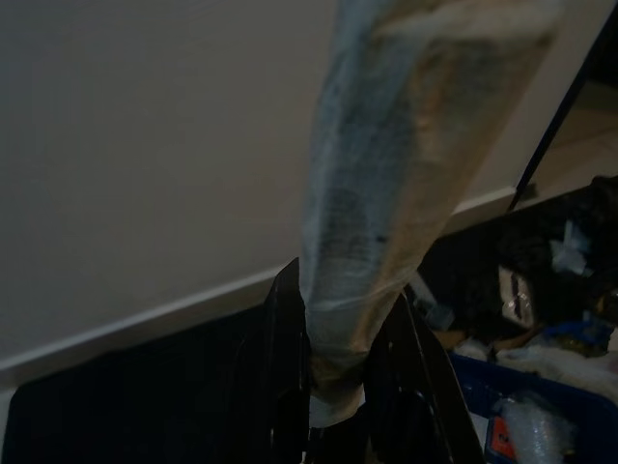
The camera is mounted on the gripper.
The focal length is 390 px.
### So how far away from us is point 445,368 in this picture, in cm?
approximately 6.7 centimeters

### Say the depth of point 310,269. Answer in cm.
approximately 6.1 centimeters

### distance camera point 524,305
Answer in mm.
approximately 745 millimeters

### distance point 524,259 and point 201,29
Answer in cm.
approximately 74.8 centimeters

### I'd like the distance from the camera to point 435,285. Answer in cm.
approximately 78.6 centimeters

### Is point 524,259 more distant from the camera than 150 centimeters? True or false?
false

